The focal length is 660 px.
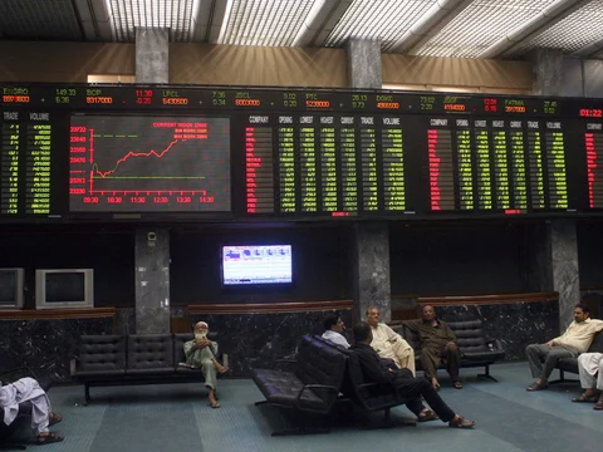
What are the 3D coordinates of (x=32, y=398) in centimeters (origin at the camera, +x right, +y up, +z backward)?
(-263, -168, -643)

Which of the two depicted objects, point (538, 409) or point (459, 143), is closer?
point (538, 409)

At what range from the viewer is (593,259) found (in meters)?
13.1

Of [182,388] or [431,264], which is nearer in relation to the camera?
[182,388]

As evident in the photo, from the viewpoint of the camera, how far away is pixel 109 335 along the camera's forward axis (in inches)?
347

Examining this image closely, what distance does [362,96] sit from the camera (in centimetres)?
1038

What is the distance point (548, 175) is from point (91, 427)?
8.00 meters

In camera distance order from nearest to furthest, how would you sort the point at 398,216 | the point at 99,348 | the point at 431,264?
the point at 99,348
the point at 398,216
the point at 431,264

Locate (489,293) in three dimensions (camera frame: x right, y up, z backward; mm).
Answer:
(3572, -1278, -12473)

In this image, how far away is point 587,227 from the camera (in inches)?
517

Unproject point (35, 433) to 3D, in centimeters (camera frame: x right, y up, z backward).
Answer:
(-259, -203, -644)

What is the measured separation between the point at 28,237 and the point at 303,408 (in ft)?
22.5

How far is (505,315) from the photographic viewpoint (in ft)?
35.5

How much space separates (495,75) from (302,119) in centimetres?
460

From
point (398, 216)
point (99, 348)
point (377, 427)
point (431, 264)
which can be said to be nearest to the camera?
point (377, 427)

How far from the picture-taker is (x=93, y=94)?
963 cm

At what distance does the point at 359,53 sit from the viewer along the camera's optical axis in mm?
11469

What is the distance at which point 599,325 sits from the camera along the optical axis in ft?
28.1

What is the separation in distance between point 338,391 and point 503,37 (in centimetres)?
784

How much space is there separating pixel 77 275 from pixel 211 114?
3.24m

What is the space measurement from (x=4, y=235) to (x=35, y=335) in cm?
246

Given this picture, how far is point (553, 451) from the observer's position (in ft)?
18.9

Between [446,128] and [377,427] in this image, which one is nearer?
[377,427]
